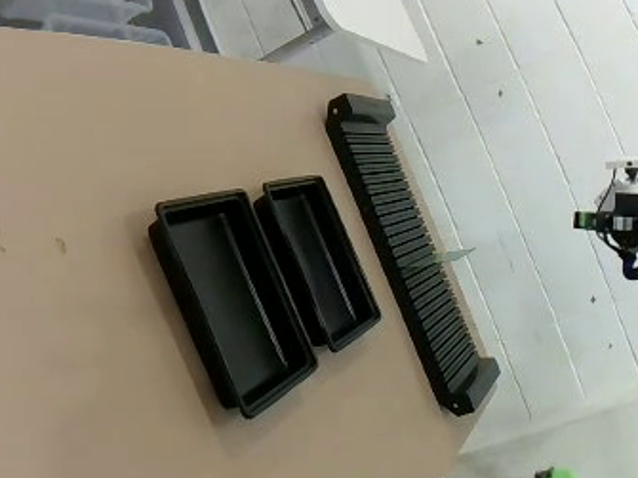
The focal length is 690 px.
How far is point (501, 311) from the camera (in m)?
2.180
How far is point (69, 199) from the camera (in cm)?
48.7
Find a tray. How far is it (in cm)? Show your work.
Pixel: (208, 242)
Edges: (191, 199), (275, 401)
Apparent size = √((275 - 191)² + (401 - 199)²) = 219 px
Physical size ≈ 18.9 cm
Distance = focal length · physical size / apparent size = 690 · 18.9 / 219 = 59.5 cm
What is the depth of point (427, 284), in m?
1.013
